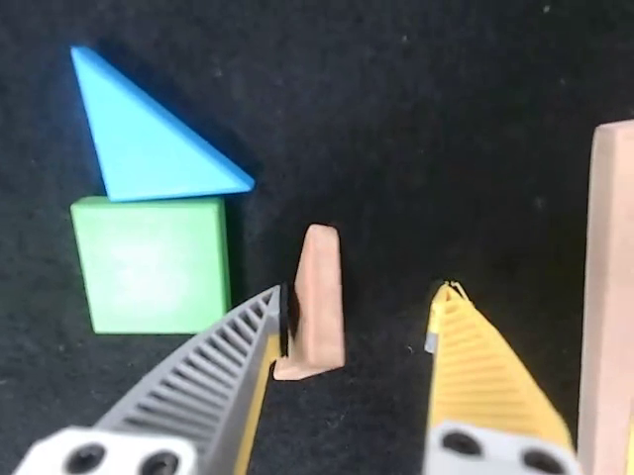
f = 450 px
more remote of pixel (546,107) and pixel (30,312): pixel (30,312)
more remote of pixel (197,440) and the square wooden tray seen at (612,296): square wooden tray seen at (612,296)
depth of pixel (487,100) (metres): 0.10
distance camera to pixel (275,88) (metres): 0.10
range to pixel (434,39) (metres): 0.10
estimated depth of pixel (119,298) (metres): 0.11
